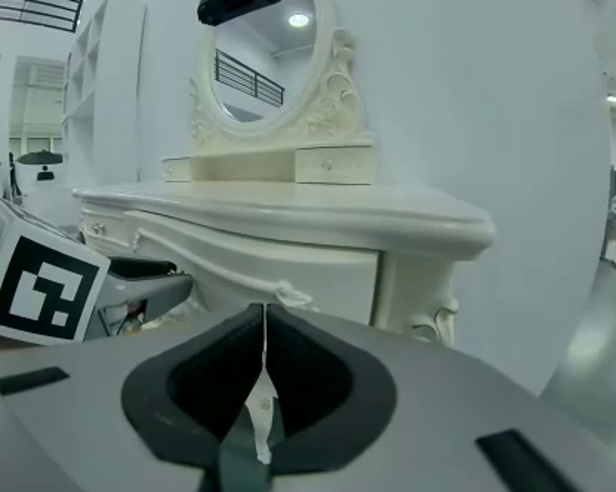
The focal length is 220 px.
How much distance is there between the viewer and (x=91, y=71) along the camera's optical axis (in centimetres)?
63.8

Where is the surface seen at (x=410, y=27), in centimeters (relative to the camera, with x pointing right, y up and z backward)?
(30.4, 53.8, -39.7)

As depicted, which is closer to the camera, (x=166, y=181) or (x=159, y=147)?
(x=166, y=181)

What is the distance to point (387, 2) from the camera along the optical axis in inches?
15.08

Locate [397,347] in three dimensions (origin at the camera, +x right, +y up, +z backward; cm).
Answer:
(3.4, -3.9, -8.4)

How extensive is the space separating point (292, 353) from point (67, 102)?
2.07 metres

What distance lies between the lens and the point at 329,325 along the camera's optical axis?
0.330ft

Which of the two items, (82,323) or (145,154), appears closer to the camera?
(82,323)

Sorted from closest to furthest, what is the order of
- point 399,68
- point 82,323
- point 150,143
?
1. point 82,323
2. point 399,68
3. point 150,143

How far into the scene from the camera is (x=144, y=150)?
0.88 meters

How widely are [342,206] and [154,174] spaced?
108.9cm

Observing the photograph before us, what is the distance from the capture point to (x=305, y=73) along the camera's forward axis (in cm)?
50.6

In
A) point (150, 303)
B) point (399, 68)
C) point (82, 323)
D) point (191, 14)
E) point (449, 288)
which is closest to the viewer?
point (82, 323)

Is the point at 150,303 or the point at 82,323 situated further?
the point at 150,303

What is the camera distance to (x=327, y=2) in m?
0.41

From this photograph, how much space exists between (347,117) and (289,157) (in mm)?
191

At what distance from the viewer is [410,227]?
0.17m

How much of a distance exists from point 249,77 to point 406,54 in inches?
19.94

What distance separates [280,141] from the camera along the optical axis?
0.60 m

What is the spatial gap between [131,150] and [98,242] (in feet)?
2.53

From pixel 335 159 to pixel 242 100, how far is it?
1.526 feet

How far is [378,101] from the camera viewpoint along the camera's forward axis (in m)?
0.50

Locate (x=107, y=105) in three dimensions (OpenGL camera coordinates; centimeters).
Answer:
(-98.7, 66.1, -67.8)
